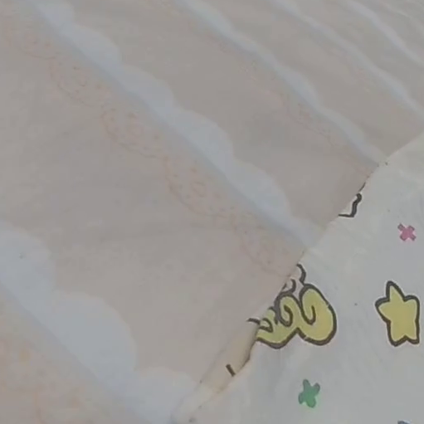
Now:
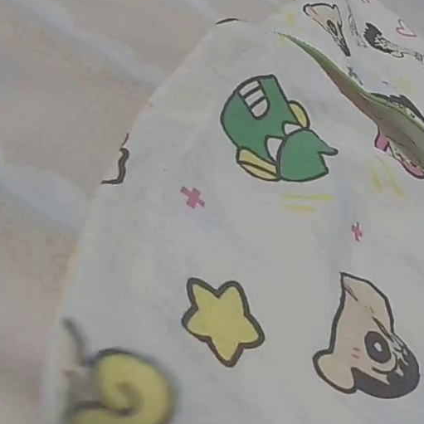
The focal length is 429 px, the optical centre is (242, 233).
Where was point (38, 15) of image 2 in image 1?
[296, 90]
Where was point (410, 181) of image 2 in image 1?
out of view
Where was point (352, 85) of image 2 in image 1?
out of view
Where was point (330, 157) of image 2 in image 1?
out of view
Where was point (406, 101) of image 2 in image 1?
out of view
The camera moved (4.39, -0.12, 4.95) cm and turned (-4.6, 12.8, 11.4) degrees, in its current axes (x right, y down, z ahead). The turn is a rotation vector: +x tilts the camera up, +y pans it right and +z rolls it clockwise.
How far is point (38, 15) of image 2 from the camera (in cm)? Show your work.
In image 1: (296, 90)
Lens distortion: too large to triangulate
Estimated depth ≈ 14.4 cm
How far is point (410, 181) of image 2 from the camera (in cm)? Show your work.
In image 1: out of view, so can't triangulate
Estimated depth ≈ 19.4 cm
